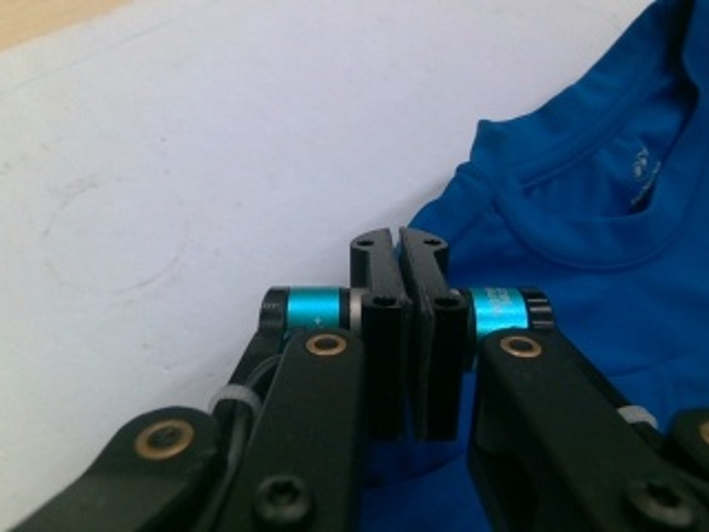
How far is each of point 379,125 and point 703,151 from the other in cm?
13.8

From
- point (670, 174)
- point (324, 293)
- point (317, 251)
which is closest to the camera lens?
point (324, 293)

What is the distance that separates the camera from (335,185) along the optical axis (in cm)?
19.4

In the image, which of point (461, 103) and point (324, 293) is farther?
point (461, 103)

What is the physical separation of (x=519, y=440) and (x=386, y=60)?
0.211m

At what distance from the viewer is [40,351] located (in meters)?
0.150

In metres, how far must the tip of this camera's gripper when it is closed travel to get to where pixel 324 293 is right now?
0.023

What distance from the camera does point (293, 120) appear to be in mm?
210

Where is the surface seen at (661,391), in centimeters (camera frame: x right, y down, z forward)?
(10.3, 4.2, 16.1)

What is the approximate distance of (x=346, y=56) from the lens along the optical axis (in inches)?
9.23

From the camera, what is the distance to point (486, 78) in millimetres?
235

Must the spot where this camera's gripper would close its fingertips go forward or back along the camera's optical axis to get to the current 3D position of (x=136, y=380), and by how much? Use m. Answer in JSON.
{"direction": "forward", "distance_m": 0.035}

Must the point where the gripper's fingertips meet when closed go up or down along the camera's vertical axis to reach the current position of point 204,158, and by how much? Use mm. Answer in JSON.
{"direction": "up", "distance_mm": 51}

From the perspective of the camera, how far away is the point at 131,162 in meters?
0.191

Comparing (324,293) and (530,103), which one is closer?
(324,293)

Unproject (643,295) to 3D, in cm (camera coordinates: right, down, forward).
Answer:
(10.8, 1.1, 17.8)

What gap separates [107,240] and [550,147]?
173mm

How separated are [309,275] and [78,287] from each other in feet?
0.257

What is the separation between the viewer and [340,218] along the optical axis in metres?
0.186

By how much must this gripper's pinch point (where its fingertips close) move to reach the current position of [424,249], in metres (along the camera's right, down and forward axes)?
(0.008, -0.011, 0.002)

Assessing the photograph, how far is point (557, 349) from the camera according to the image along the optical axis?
2.98 inches

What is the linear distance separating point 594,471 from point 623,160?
0.185 metres

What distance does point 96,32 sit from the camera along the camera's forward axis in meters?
0.228

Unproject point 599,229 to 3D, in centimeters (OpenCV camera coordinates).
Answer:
(9.5, -1.4, 18.6)

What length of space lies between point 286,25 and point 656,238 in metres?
0.197

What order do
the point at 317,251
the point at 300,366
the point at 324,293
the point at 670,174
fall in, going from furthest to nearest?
the point at 670,174, the point at 317,251, the point at 324,293, the point at 300,366

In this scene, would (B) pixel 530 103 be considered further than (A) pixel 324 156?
Yes
